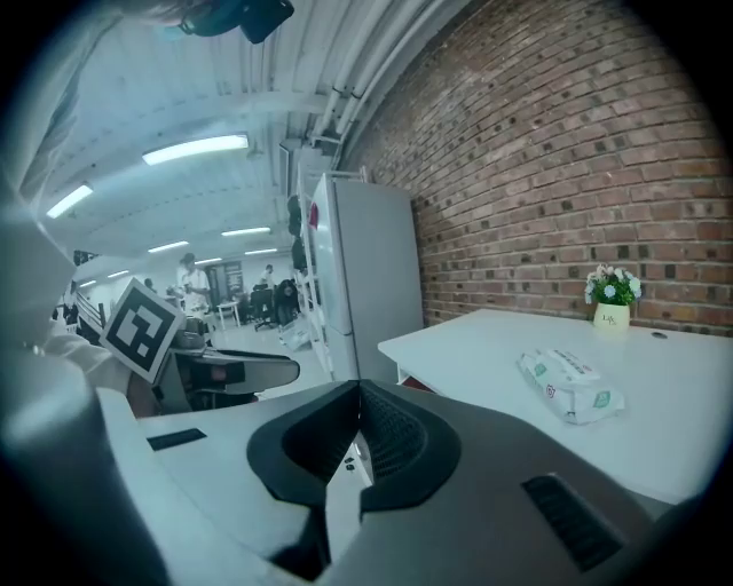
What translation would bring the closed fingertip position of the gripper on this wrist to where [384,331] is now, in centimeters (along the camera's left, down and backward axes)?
(-11.0, 16.1, -83.6)

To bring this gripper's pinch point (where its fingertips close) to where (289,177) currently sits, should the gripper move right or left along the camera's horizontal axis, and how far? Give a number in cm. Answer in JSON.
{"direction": "left", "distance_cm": 104.3}

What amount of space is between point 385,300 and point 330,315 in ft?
1.160

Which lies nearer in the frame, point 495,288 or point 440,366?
point 440,366

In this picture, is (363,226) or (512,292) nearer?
(512,292)

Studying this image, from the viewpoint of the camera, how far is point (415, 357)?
0.424 metres

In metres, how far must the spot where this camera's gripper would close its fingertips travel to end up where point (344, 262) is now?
0.761

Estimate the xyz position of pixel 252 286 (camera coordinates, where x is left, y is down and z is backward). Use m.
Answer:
(2.735, -0.152, -3.746)

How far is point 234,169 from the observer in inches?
72.04

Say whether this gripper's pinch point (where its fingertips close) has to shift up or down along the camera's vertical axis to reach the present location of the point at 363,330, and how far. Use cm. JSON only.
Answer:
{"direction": "down", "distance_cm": 14.2}

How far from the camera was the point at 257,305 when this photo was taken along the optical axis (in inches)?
147.01

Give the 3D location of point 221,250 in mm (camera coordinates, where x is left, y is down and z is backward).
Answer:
(3397, -1014, -3324)

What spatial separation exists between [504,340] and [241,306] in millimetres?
4847

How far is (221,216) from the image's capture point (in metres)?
2.906

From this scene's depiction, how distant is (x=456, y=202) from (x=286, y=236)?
12.773ft

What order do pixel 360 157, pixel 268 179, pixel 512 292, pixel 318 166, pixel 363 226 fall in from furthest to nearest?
pixel 268 179 > pixel 318 166 > pixel 360 157 > pixel 363 226 > pixel 512 292

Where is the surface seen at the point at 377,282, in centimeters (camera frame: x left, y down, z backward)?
(-6.2, -5.8, -91.2)

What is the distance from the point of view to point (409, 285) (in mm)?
1001

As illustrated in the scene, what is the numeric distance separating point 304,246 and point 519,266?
144.6 cm

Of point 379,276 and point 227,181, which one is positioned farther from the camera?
point 227,181

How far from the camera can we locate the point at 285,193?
7.944 ft

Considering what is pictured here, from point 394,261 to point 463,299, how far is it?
1.401ft

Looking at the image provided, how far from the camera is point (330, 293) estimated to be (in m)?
0.959

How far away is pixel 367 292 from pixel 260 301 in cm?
380.4

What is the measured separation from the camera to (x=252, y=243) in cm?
355.2

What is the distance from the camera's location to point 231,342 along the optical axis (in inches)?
112.32

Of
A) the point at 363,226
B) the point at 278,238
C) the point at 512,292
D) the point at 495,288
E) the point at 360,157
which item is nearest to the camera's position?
the point at 512,292
